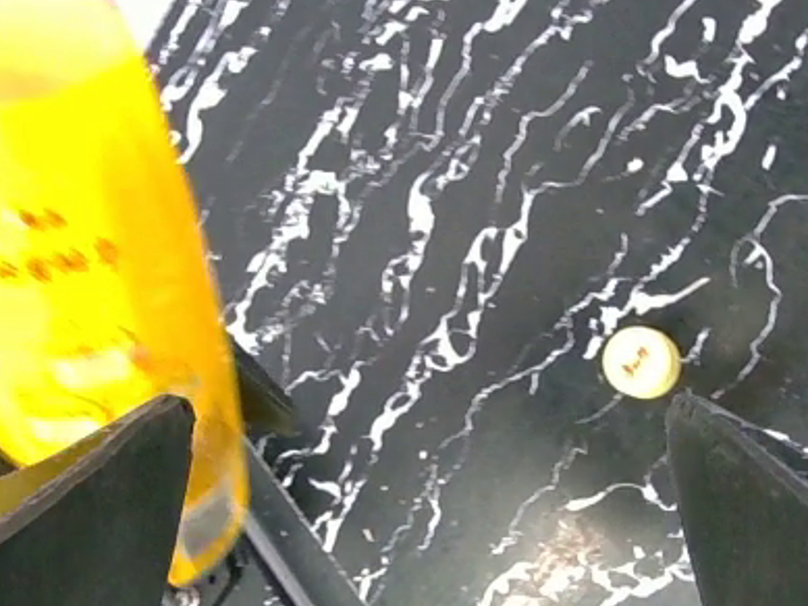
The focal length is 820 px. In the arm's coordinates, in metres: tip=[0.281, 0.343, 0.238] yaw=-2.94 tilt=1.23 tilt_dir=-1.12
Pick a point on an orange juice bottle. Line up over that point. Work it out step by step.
Orange juice bottle: at (40, 210)
Going straight down, the gripper lands at: (760, 485)
Gap right in the image ~ -0.047 m
Gap up in the image ~ 0.035 m
Image right, in the arm's axes = (cos(yaw), sin(yaw)) = (cos(-2.94), sin(-2.94)) = (-0.980, -0.200)
Image up, in the arm's axes = (-sin(yaw), cos(yaw)) = (0.200, -0.980)
Move = gap right * image right + gap up * image up = -0.047 * (-0.980, -0.200) + 0.035 * (0.200, -0.980) = (0.053, -0.025) m
New position = tip + move = (0.281, 0.343) + (0.053, -0.025) = (0.334, 0.318) m
Distance to move = sqrt(0.053**2 + (-0.025)**2) = 0.059 m
Already lined up (within 0.02 m)? 0.059 >= 0.02, so no
